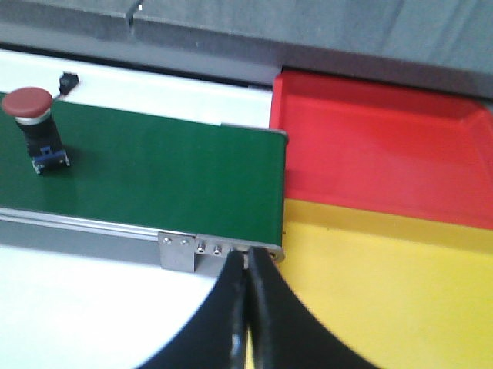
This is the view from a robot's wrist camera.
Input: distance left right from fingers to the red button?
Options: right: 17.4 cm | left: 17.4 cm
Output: left: 17.4 cm
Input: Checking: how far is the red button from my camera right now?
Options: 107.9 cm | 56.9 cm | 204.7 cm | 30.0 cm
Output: 30.0 cm
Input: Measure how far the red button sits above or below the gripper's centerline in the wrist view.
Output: up: 2.0 cm
